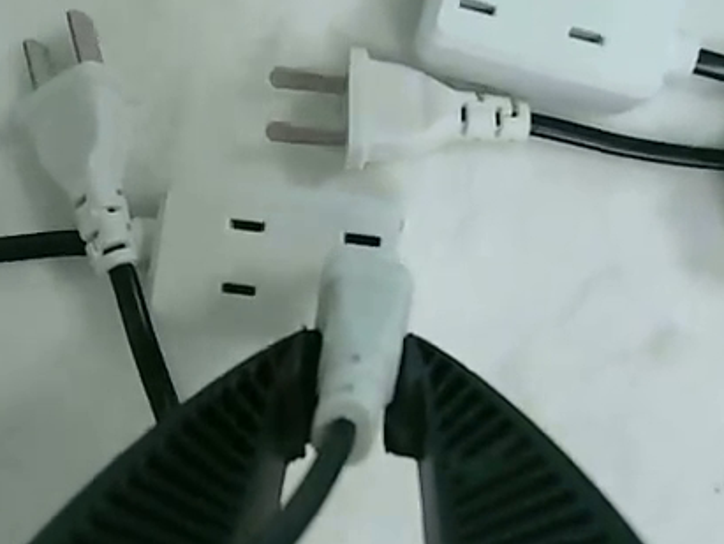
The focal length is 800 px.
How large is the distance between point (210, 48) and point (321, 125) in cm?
3.0

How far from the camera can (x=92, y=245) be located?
6.76 inches

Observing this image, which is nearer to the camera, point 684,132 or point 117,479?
point 117,479

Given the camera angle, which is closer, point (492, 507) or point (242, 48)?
point (492, 507)

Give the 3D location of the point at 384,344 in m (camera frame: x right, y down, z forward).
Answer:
(0.004, 0.012, 0.128)

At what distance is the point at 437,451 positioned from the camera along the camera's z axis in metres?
0.106

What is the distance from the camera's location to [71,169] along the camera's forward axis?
17.5 cm

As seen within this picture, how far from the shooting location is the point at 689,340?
0.574 feet

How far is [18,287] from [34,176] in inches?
0.97

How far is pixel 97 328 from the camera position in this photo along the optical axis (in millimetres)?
175

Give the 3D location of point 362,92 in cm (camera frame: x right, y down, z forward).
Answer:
(0.0, -3.8, 16.6)

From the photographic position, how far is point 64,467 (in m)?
0.173

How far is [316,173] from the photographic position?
177 mm

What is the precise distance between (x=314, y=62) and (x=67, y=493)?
10.8 centimetres

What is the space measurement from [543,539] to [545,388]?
8.8cm

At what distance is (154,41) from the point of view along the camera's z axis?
0.584ft

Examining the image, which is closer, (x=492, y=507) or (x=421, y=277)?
(x=492, y=507)

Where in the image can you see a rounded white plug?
[353,305]
